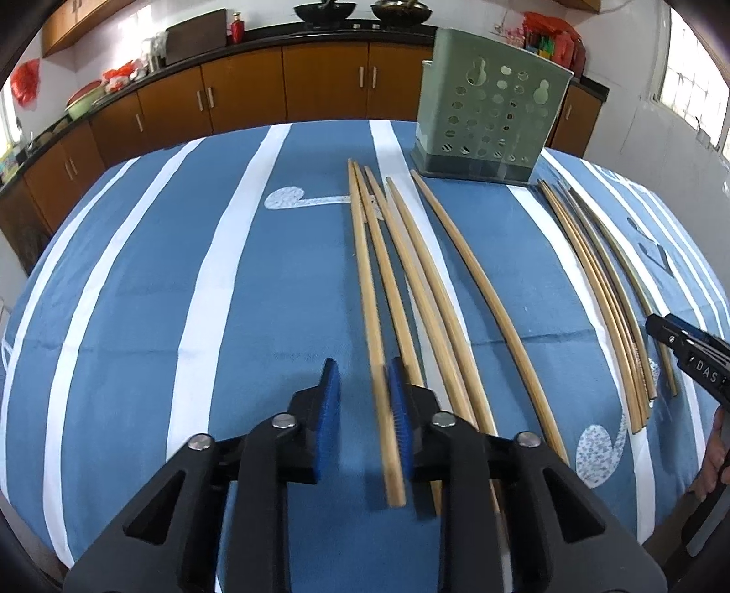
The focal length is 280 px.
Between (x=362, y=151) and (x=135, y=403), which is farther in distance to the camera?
(x=362, y=151)

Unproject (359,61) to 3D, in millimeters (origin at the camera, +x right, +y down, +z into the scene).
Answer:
(-19, -1025, 917)

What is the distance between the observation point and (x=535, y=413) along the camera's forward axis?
0.380 ft

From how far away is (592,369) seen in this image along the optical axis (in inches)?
5.07

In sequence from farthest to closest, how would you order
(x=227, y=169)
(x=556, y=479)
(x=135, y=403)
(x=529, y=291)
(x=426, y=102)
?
(x=227, y=169) → (x=426, y=102) → (x=529, y=291) → (x=135, y=403) → (x=556, y=479)

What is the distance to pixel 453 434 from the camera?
70 mm

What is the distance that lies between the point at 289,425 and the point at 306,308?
82 millimetres

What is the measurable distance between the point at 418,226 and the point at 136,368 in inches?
8.14

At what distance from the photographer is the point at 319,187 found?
220mm

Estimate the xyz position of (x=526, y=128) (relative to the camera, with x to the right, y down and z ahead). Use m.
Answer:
(0.151, -0.156, 0.195)

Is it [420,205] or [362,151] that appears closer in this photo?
[420,205]

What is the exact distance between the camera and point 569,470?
0.048m

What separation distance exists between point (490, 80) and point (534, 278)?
161mm

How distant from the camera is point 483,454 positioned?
0.061m

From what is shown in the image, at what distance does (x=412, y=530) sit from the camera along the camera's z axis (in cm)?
8.5

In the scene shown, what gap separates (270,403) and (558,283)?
19.9cm

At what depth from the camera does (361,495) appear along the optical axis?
0.312 feet
